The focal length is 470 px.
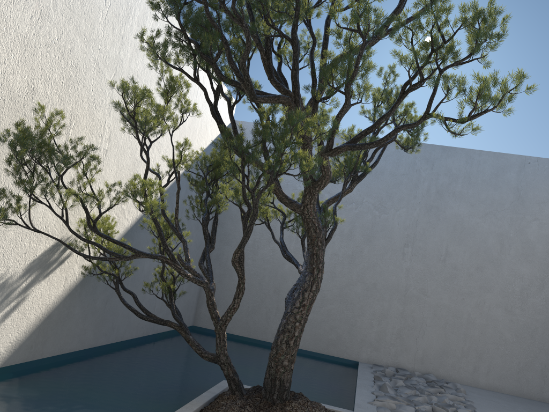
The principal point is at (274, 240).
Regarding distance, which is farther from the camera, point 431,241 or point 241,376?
point 431,241

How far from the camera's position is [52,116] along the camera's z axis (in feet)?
8.27

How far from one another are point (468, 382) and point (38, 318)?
4.57 m

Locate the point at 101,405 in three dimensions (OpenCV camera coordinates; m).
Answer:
(-0.99, 0.94, 2.71)

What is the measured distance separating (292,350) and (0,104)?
2.14 m

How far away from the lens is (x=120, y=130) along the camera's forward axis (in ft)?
12.3

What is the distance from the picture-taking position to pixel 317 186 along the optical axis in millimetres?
2906

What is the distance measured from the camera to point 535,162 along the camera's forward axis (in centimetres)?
554

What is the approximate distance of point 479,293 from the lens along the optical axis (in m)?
5.52

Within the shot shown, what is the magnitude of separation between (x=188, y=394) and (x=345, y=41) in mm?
2414

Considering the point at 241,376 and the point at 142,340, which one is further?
the point at 142,340

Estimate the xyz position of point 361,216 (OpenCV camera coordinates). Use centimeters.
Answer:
(108, -30, 586)

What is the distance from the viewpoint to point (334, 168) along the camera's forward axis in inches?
139

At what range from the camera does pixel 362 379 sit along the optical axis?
15.2ft

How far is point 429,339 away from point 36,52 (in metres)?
4.83

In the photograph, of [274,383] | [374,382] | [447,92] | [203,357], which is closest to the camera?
[447,92]

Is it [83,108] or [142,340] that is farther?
[142,340]

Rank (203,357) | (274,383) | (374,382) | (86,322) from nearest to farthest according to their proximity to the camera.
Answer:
1. (274,383)
2. (203,357)
3. (86,322)
4. (374,382)

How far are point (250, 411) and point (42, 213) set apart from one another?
1.81 meters

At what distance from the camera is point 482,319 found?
5.49 meters

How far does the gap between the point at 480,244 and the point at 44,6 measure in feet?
16.1

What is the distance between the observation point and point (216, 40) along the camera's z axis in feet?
7.50

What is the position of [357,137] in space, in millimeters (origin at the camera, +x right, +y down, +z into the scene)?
(415, -515, 2375)
